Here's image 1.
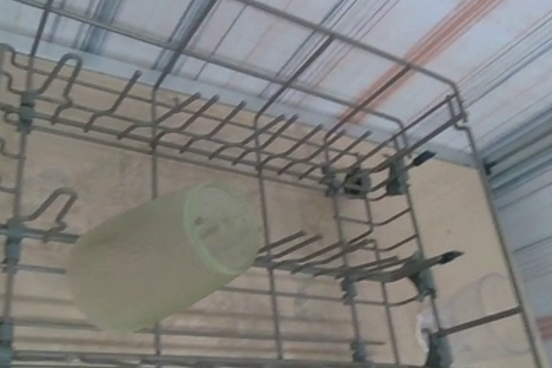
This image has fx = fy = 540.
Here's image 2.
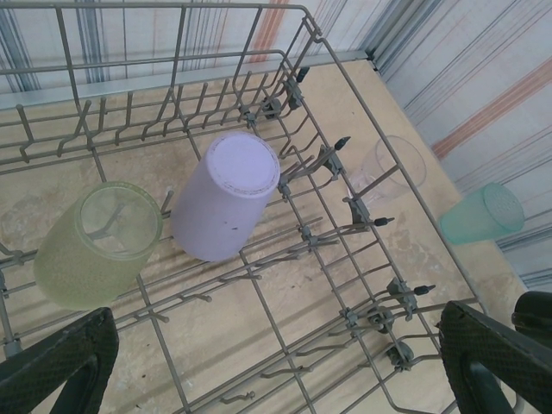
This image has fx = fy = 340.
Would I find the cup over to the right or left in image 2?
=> left
